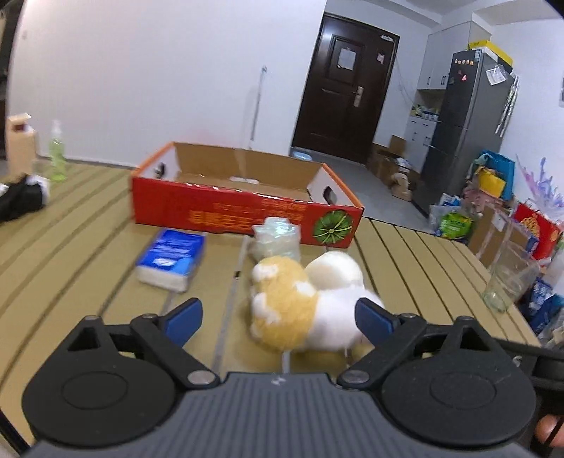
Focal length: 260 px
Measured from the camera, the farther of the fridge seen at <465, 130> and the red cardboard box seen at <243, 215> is the fridge.
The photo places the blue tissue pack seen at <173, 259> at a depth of 0.26 meters.
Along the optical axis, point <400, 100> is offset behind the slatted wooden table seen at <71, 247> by 2.93 meters.
